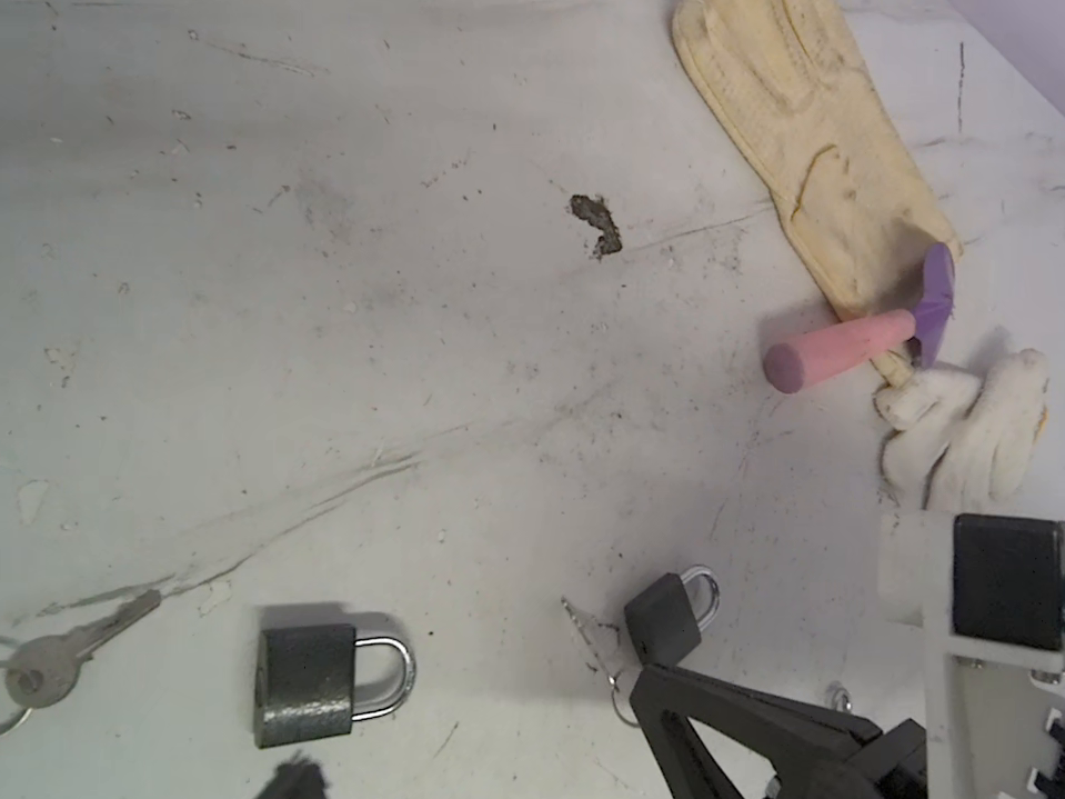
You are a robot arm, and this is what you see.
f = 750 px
Mirror the photo across its vertical centre line. From the grubby cream leather glove at 770,55, which way is the black padlock at 303,657 now, left or right?
(1) right (2) left
(1) right
If the aim is to nudge the black padlock at 303,657 so it ends up further from the key at 44,666, should the gripper contact the black padlock at 303,657 on its right or left side from the camera's perspective?
(1) right (2) left
(2) left
If the robot was trying to centre the grubby cream leather glove at 770,55, did its aim overshoot to the left?
(1) yes (2) no
(1) yes
When painting this scene from back to front, would the grubby cream leather glove at 770,55 be painted before the key at 44,666?
(1) no (2) yes
(2) yes
If the grubby cream leather glove at 770,55 is ranked as less distant from the camera than the key at 44,666, is that ranking wrong or correct?
(1) wrong (2) correct
(1) wrong
